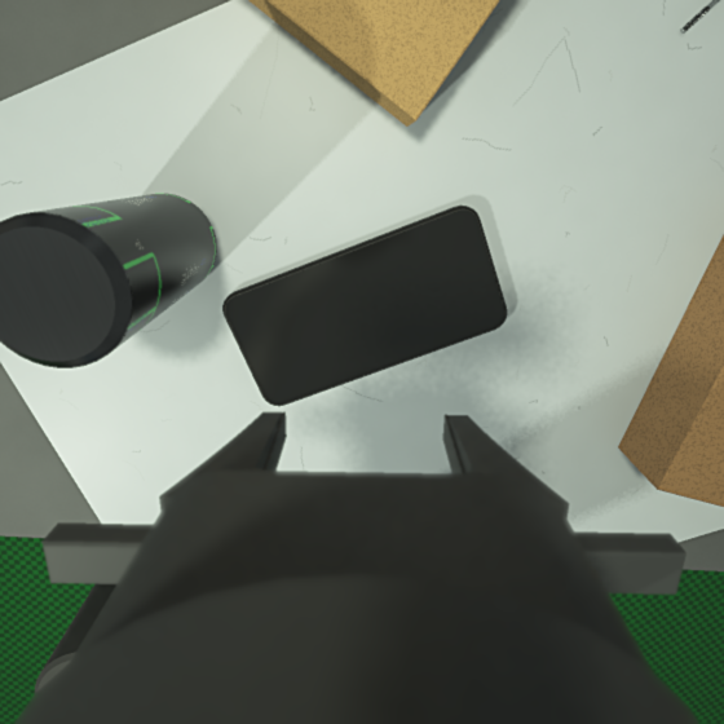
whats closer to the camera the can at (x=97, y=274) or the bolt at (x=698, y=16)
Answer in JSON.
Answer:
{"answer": "can"}
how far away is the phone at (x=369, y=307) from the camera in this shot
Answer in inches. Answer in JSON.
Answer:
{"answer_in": 12.4}
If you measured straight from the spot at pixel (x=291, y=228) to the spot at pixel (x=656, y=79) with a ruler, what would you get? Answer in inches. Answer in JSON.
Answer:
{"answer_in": 8.0}
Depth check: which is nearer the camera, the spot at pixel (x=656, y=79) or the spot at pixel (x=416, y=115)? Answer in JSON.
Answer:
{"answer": "spot at pixel (x=416, y=115)"}
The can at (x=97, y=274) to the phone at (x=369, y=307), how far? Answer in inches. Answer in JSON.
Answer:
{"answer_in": 6.3}
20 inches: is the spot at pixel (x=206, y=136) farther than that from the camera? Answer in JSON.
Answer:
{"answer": false}
